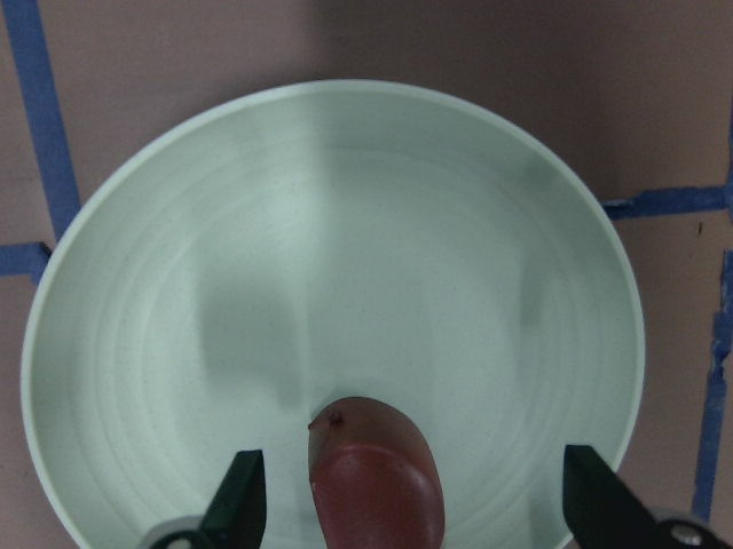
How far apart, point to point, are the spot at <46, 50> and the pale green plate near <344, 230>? 103 mm
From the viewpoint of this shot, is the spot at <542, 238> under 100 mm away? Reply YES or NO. NO
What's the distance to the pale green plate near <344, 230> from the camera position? 179 mm
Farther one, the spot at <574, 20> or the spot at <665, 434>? The spot at <665, 434>
